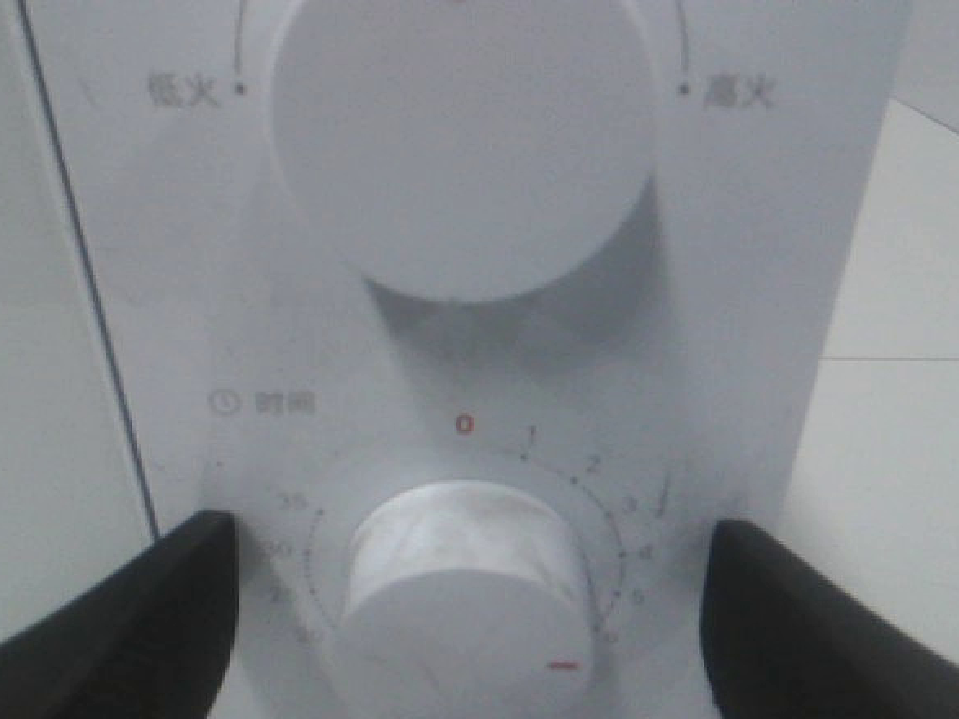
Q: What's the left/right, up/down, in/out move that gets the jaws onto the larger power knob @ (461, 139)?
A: 0.2 cm left, 6.4 cm up and 2.2 cm back to get there.
